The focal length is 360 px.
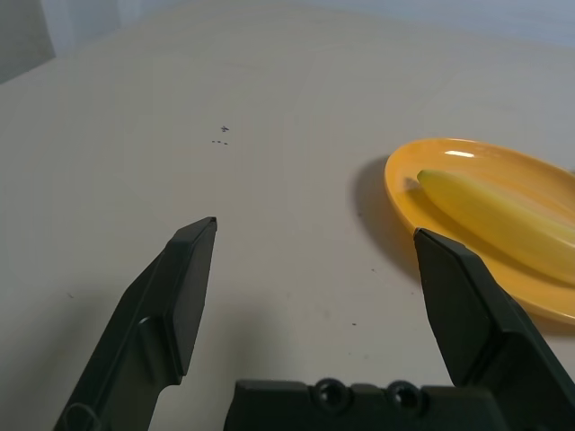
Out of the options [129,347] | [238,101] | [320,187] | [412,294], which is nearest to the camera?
[129,347]

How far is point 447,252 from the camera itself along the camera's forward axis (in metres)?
0.101

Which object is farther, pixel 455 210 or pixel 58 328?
pixel 455 210

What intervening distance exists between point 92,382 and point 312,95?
348 millimetres

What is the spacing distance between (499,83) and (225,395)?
0.479 meters

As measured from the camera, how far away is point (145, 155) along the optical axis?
0.859ft

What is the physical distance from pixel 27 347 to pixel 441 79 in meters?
0.471

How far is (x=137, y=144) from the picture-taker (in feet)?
0.892

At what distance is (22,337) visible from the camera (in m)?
0.152

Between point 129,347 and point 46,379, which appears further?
point 46,379

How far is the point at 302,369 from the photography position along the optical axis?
152mm

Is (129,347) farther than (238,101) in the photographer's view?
No

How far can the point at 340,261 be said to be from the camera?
201 millimetres

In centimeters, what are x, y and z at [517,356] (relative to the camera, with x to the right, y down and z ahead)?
(5.0, 3.0, 7.6)

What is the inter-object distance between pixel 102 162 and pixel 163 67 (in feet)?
0.614

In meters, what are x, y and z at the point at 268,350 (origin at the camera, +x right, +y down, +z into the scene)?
(-0.009, 0.059, 0.157)

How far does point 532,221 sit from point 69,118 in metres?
0.344

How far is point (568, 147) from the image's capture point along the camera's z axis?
0.322 meters

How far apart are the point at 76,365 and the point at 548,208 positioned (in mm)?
297

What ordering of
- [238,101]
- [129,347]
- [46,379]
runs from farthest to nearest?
[238,101] > [46,379] > [129,347]

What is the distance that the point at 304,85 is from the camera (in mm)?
386

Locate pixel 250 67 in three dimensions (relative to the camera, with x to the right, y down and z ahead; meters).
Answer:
(-0.043, -0.174, 0.410)

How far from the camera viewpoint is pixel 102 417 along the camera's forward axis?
2.40 inches
